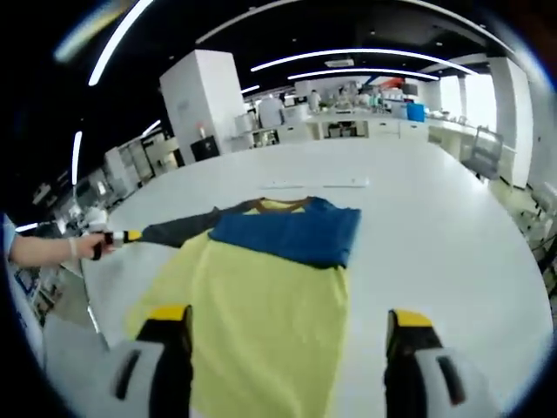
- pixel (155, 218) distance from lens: 22.4 inches.
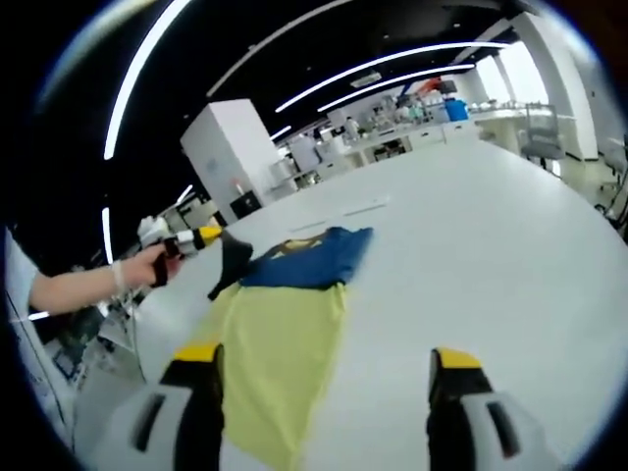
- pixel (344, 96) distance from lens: 204.0 inches.
